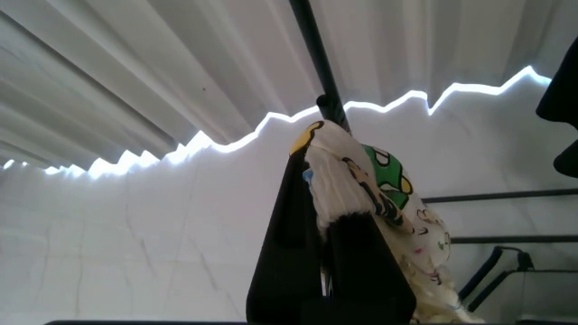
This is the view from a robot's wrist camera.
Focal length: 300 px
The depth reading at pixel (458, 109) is 1085 mm.
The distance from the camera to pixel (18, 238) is 1595 mm.
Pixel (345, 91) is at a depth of 1229 mm.
